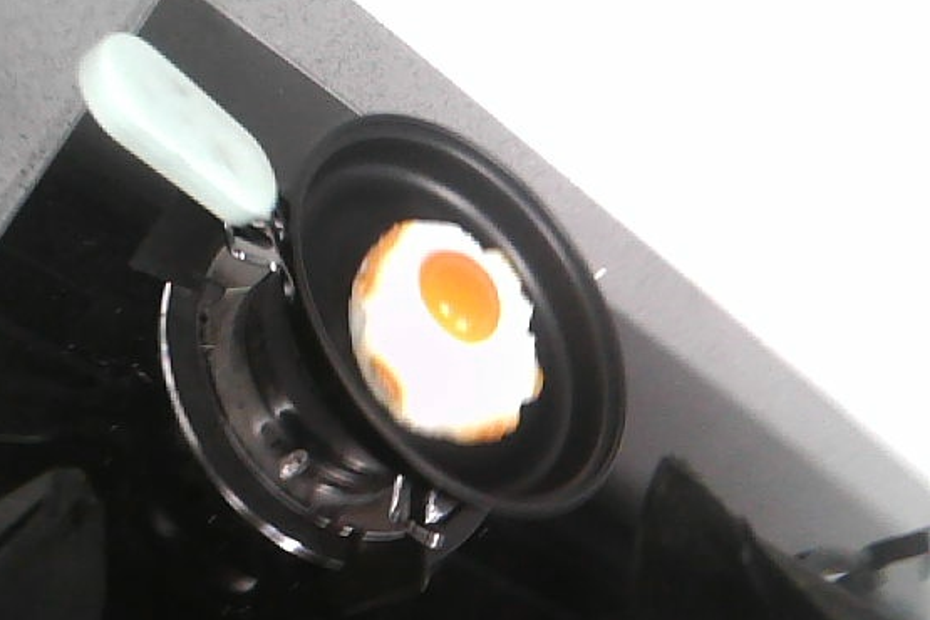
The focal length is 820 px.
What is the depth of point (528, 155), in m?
0.579
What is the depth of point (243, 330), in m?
0.329
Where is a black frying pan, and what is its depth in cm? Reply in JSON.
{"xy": [384, 168], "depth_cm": 33.3}
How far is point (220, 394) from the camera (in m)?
0.312
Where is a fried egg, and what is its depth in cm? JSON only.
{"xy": [439, 309], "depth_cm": 31.6}
